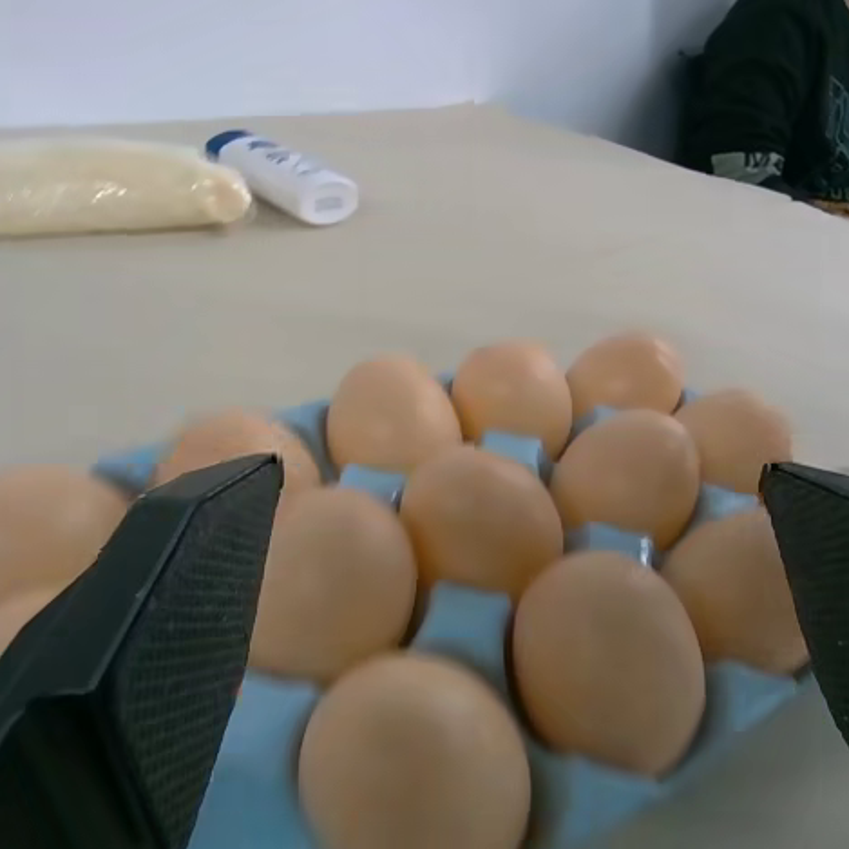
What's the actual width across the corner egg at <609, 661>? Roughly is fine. 4 centimetres.
